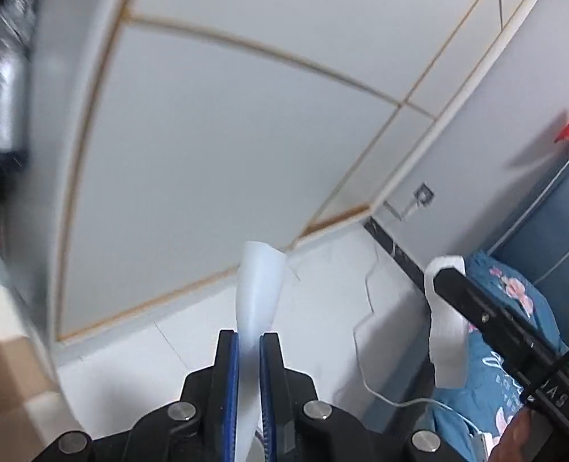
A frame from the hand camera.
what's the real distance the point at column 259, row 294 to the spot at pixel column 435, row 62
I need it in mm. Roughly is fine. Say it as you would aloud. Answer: nine hundred two millimetres
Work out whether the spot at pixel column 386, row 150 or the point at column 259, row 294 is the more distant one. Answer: the spot at pixel column 386, row 150
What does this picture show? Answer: A black gripper with white tips in front of pale, tan-trimmed panels and a white floor, with a corded wall outlet and blue floral fabric off to the right.
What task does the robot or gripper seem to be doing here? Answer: No clear task is visible; the gripper is just held open in the room.
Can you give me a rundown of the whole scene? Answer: A tilted wrist-camera view of a room with large pale panels edged in tan trim, a white floor and a dark baseboard. Black gripper parts with round fasteners and white tips reach in from the bottom and right. A white cable runs from a wall outlet down to the floor, and blue floral fabric is on the right.
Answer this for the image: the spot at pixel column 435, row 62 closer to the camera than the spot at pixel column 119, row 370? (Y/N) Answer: N
